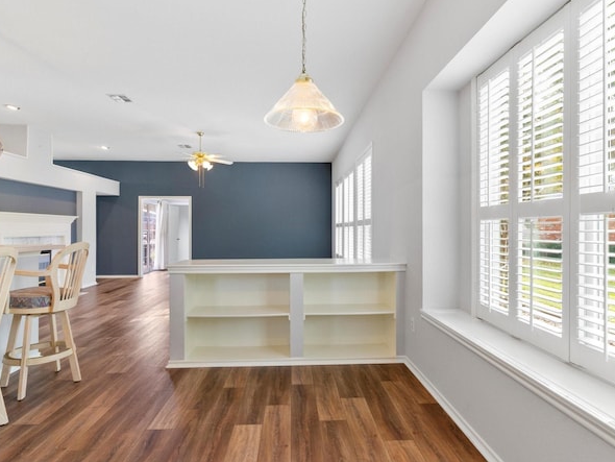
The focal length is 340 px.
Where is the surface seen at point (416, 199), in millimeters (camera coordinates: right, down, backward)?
(854, -245, -2708)

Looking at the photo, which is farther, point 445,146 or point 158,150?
point 158,150

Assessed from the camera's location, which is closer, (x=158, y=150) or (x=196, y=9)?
(x=196, y=9)

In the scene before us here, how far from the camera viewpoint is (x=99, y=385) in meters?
2.61

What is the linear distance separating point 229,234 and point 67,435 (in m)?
6.39

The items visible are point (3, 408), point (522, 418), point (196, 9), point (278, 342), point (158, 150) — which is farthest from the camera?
point (158, 150)

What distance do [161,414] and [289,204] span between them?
251 inches

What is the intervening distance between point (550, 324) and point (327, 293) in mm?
1905

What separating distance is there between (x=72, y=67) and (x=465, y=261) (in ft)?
13.3

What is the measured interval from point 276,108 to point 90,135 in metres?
5.65

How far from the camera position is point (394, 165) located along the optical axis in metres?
3.27

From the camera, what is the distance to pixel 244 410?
224 centimetres

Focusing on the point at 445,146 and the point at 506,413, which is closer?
the point at 506,413

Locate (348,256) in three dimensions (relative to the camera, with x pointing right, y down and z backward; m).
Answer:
(0.73, 0.45, -6.17)

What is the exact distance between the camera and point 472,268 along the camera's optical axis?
2352 mm

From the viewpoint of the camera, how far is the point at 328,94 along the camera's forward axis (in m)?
4.10

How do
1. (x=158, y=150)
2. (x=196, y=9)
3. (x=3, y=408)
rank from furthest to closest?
(x=158, y=150) → (x=196, y=9) → (x=3, y=408)

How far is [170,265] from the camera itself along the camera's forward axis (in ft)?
9.40

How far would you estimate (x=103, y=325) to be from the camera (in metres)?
4.22

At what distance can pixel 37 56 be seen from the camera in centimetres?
320

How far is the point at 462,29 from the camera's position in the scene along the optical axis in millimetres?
1963

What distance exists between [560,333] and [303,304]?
1933 millimetres

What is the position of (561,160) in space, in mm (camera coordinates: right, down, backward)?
(1152, -321, -1569)
